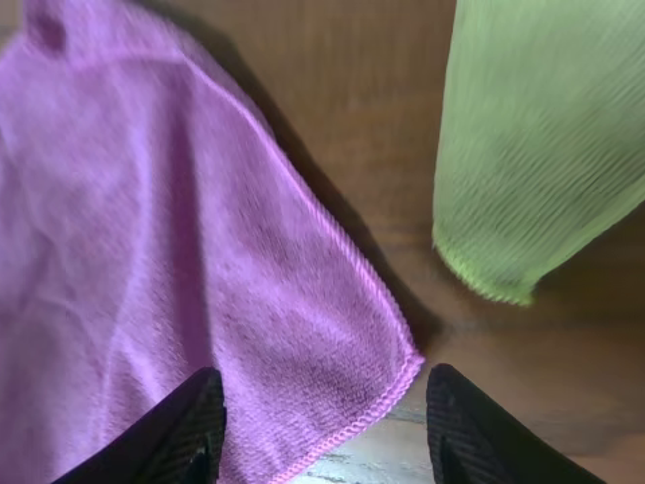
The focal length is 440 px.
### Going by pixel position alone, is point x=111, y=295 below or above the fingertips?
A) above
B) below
A

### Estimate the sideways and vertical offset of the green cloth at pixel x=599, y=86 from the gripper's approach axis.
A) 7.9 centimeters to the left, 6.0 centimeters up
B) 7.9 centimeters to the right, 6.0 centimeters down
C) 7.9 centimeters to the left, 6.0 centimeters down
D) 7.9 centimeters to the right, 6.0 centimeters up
D

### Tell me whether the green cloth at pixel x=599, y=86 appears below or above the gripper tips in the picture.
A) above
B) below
A

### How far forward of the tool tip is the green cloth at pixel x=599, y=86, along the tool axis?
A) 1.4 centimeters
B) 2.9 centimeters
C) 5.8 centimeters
C

